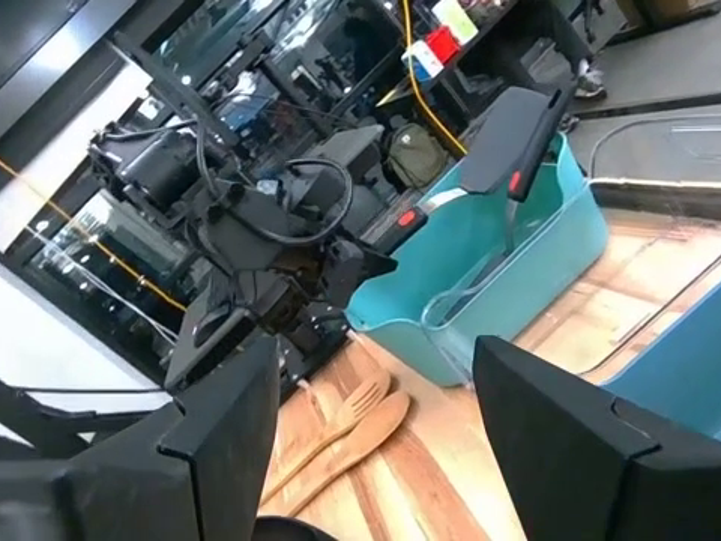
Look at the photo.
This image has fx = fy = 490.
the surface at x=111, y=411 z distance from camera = 73.2 cm
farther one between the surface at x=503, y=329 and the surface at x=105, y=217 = The surface at x=105, y=217
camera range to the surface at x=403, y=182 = 375.8 cm
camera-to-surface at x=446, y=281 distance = 62.9 cm
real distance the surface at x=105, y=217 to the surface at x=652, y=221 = 351.9 cm
